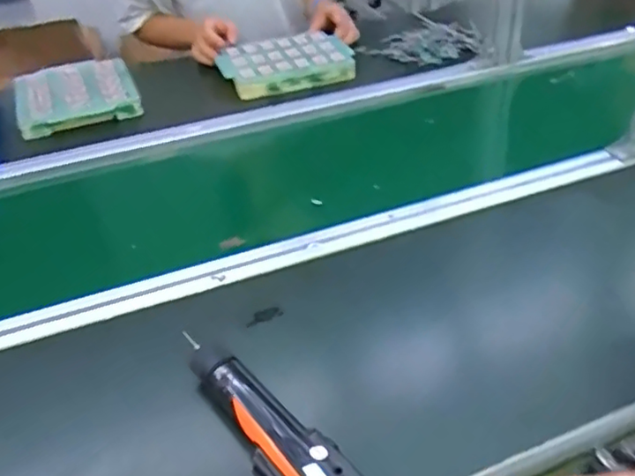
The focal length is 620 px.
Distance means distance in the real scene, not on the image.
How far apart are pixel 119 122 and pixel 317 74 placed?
1.106 ft

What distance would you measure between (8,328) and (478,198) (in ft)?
1.759

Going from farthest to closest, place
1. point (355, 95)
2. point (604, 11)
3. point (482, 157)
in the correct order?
point (604, 11) > point (482, 157) > point (355, 95)

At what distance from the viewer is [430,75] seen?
1.058 meters

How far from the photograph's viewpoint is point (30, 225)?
978mm

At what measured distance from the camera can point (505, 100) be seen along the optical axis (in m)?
1.124

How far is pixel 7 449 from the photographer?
64.6 centimetres

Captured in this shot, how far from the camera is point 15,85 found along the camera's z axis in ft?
3.509

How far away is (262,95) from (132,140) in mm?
222

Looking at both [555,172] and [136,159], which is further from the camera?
[136,159]

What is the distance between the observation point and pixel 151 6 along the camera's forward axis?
1321mm

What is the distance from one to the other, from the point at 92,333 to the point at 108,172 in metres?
0.386

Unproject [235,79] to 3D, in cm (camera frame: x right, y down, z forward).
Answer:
(-13.5, -26.0, 102.8)

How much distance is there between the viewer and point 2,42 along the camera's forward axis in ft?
6.171

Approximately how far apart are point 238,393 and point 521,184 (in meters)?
0.459

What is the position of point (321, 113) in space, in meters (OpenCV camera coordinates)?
(0.007, -0.209, 1.042)

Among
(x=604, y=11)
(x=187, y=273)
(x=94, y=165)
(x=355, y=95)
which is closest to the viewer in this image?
(x=187, y=273)

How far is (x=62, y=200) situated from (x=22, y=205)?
0.054 m

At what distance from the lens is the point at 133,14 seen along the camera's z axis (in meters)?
1.320

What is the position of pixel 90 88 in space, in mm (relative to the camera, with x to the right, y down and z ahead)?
(-390, -257, 1088)

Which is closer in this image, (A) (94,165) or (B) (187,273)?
(B) (187,273)

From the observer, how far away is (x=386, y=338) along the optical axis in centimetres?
115.7
